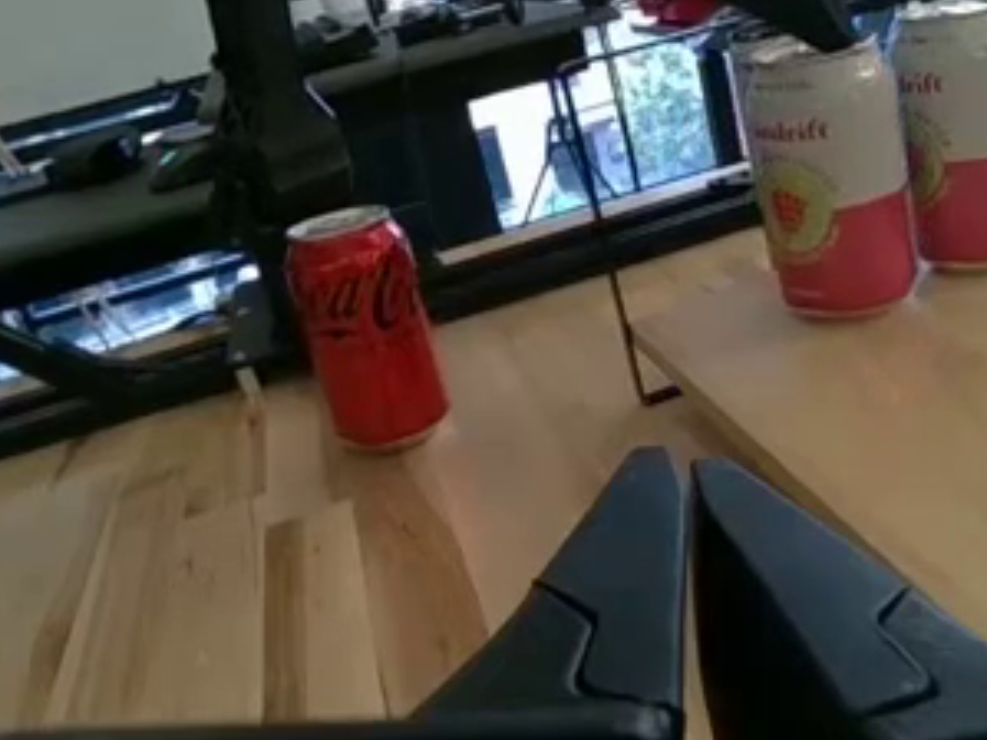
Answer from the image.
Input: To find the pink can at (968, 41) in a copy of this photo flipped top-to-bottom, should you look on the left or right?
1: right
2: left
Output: 1
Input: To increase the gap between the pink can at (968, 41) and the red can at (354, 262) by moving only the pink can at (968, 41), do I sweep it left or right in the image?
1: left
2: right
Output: 2
